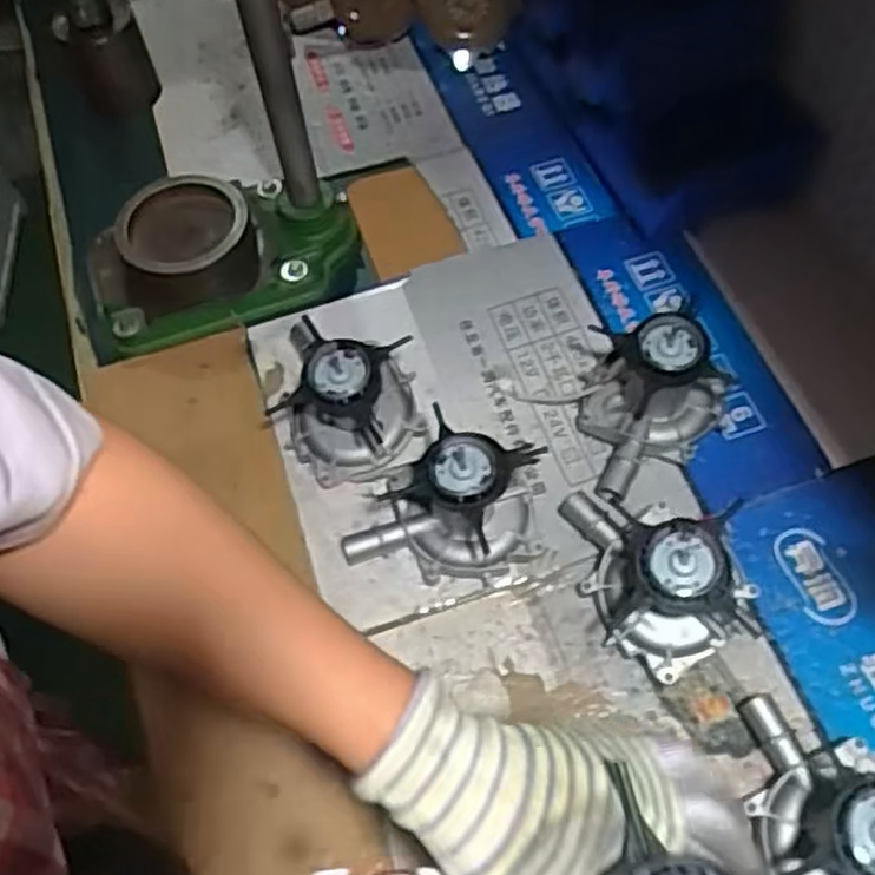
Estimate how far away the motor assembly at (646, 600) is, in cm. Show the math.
Edge pixels: (577, 590), (751, 590)
Physical size ≈ 13.0 cm
Size in pixels = 751 − 577 = 174 px
Focal length ≈ 860 px
Depth = focal length × physical size / size in pixels = 860 × 13.0 / 174 = 64.3 cm
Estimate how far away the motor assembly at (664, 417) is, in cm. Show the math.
Edge pixels: (617, 332), (617, 504)
Physical size ≈ 14.0 cm
Size in pixels = 504 − 332 = 172 px
Depth = focal length × physical size / size in pixels = 860 × 14.0 / 172 = 70.0 cm
